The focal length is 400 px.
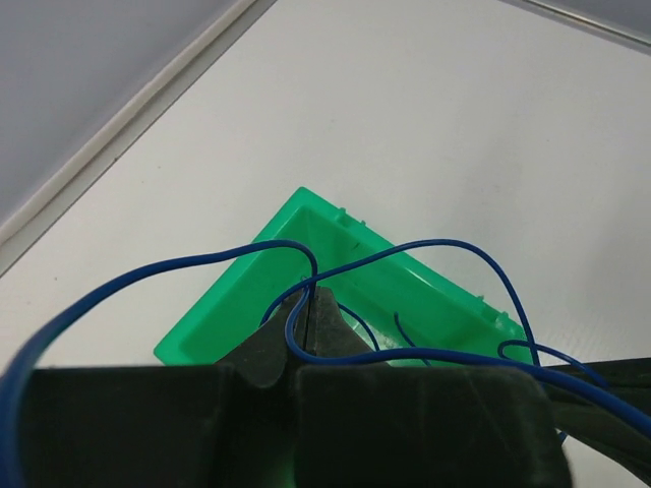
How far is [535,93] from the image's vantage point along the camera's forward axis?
0.343 meters

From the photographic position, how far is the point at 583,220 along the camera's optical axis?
29.5 centimetres

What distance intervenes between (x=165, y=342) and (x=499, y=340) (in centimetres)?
16.4

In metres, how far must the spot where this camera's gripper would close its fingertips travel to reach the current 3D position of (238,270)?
0.071

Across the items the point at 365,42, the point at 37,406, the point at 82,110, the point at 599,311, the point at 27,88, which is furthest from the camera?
the point at 365,42

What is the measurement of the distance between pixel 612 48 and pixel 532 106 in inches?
4.21

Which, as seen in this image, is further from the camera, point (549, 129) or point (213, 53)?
point (213, 53)

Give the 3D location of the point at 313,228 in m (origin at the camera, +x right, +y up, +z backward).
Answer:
(-0.009, 0.013, -0.232)

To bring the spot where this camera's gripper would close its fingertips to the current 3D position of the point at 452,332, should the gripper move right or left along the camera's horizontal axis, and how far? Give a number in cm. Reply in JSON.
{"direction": "right", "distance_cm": 7.4}

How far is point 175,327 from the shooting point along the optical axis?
19.6 cm

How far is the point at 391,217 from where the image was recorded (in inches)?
11.87

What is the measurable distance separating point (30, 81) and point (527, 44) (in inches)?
16.45

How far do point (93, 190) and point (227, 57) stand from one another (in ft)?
0.560

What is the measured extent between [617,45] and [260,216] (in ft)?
1.182

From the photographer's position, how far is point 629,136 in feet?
1.058

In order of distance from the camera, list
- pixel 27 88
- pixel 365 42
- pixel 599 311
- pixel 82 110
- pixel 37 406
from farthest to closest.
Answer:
pixel 365 42 → pixel 82 110 → pixel 27 88 → pixel 599 311 → pixel 37 406

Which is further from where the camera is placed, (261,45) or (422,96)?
(261,45)

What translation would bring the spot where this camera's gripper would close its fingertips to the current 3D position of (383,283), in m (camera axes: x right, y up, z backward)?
(0.038, -0.003, -0.083)

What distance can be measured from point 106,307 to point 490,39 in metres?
0.401

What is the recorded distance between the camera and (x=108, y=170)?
32.7cm

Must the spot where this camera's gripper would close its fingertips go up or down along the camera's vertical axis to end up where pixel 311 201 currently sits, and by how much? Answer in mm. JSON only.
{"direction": "up", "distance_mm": 43}

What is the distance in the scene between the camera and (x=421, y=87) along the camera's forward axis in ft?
1.144

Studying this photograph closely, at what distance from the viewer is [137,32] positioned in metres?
0.346

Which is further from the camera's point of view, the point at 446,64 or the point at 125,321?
the point at 446,64

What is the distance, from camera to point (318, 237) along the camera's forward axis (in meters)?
0.236

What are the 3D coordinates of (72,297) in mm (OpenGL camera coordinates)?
(-186, -35, -286)

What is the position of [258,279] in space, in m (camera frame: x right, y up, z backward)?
(-0.037, -0.016, -0.214)
